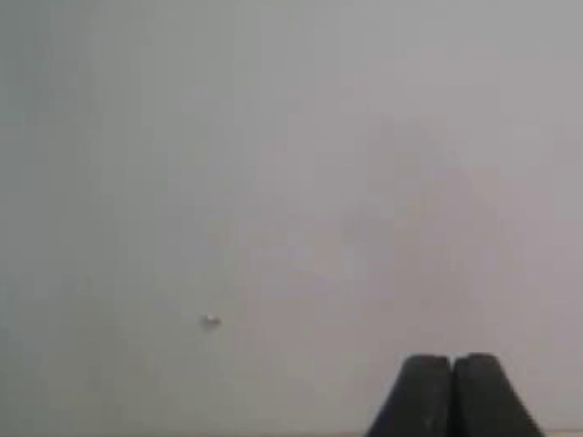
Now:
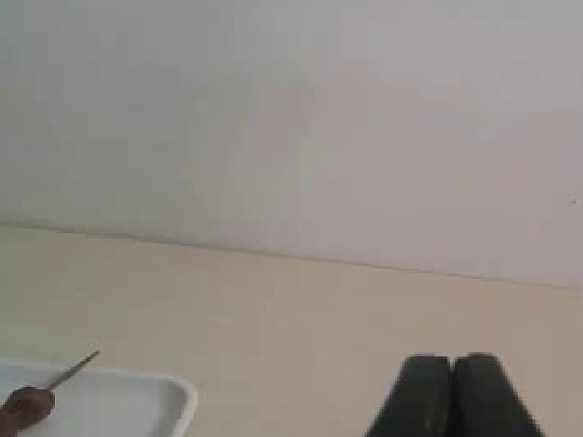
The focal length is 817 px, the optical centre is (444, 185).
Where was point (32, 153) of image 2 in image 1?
[313, 372]
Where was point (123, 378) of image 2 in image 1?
out of view
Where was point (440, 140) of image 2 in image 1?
out of view
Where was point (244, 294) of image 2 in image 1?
out of view
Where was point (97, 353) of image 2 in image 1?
out of view
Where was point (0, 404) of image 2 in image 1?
out of view
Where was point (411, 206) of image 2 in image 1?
out of view
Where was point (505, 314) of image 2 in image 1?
out of view
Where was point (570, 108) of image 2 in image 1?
out of view
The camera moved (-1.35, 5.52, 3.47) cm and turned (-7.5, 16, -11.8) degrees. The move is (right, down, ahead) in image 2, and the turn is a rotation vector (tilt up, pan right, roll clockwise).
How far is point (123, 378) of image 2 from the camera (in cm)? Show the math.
Match in image 1: out of view, so can't triangulate
Depth by eye ≈ 50.3 cm
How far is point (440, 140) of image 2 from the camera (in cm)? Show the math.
Match in image 1: out of view, so can't triangulate
Depth by eye ≈ 66.6 cm
